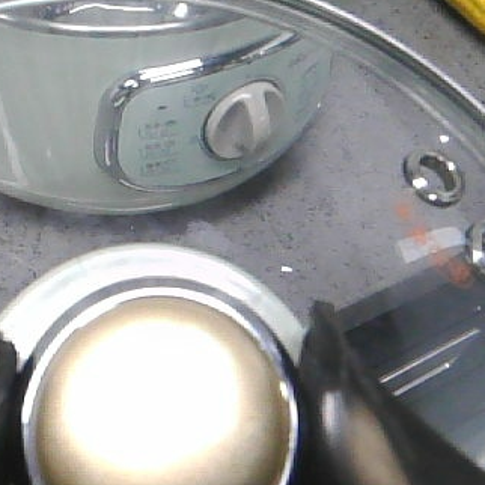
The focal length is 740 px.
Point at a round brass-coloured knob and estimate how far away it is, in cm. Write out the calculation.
Position in the image: (160, 416)
Edge pixels: (26, 435), (294, 435)
Size in pixels = 294 - 26 = 268 px
True size ~ 3.7 cm
Distance = focal length * true size / size in pixels = 740 * 3.7 / 268 = 10.2 cm
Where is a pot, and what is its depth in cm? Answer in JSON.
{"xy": [163, 121], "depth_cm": 30.8}
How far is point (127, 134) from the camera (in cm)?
31.2
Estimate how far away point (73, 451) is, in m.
0.10
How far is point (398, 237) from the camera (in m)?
0.40
